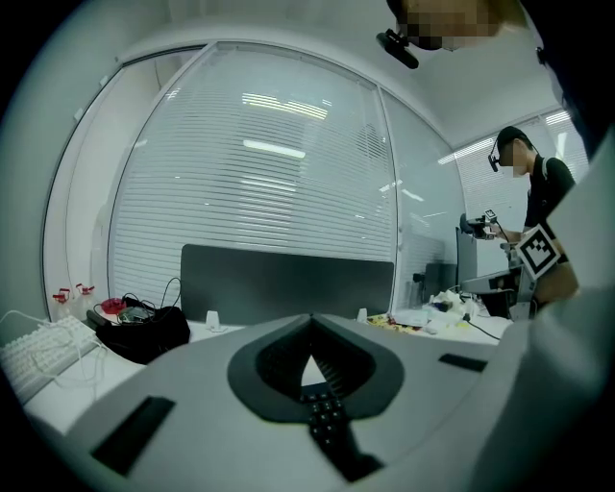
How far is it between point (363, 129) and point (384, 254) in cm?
69.5

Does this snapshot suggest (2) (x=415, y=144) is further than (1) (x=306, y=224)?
Yes

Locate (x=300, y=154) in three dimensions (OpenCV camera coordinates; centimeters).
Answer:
(-3.5, -37.4, 53.4)

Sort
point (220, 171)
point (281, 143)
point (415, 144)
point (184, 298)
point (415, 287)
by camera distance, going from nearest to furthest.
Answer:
point (184, 298)
point (220, 171)
point (281, 143)
point (415, 287)
point (415, 144)

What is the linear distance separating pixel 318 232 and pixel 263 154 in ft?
1.20

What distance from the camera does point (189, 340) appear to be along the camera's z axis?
27.5 centimetres

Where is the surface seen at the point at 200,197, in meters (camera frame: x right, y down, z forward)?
(-0.365, -0.164, 0.411)

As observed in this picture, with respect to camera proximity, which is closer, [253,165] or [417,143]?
[253,165]

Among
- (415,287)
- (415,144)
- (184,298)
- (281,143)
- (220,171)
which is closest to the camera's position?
(184,298)

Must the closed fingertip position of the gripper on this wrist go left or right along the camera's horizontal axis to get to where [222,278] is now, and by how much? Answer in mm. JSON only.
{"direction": "left", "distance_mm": 262}

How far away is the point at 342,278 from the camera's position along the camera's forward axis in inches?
20.04

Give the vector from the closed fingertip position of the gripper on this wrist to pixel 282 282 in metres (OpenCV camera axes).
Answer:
(-0.089, 0.060, 0.334)

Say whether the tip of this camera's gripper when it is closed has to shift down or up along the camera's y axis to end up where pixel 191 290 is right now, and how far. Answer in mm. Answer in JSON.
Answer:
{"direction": "down", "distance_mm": 81}

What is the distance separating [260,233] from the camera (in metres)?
0.47

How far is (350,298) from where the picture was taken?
0.52 m

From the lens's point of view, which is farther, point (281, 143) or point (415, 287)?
point (415, 287)

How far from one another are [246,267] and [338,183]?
0.49m

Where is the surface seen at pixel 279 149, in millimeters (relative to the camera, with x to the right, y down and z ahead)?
(-117, -382, 507)

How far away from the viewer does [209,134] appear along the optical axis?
1.365 ft

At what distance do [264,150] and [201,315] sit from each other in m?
0.62

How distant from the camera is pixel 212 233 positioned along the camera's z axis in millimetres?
422

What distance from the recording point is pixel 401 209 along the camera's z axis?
2.203 feet

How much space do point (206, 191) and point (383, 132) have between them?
1008mm

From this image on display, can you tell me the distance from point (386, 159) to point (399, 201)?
0.25 m

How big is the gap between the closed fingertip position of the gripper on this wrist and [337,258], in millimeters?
406

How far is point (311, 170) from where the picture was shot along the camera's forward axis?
0.55 metres

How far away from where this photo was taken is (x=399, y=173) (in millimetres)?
693
